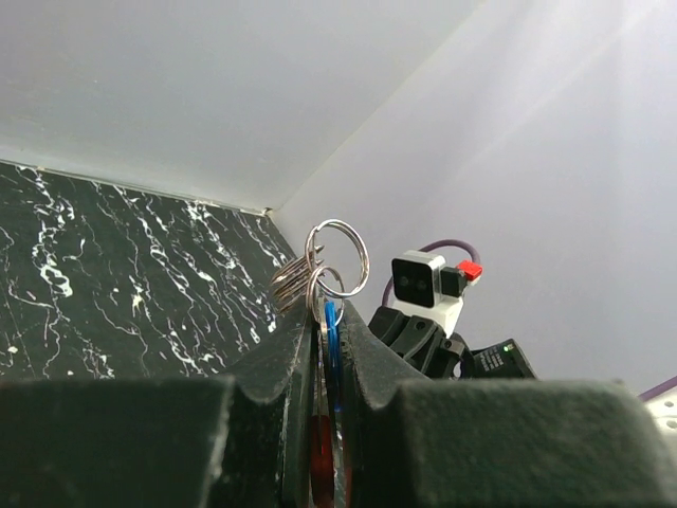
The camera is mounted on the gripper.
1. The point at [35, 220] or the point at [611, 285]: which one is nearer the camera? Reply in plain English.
Should be the point at [35, 220].
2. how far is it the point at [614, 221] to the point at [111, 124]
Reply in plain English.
They're about 79.9 cm apart.
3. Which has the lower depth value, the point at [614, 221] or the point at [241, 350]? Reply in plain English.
The point at [241, 350] is closest.
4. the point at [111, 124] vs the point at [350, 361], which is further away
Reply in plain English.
Probably the point at [111, 124].
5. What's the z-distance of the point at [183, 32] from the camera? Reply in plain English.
Maybe 53.2 cm.
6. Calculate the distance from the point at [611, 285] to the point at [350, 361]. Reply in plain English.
Roughly 75.9 cm in a straight line.
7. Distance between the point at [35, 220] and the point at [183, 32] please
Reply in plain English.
Estimated: 29.6 cm.
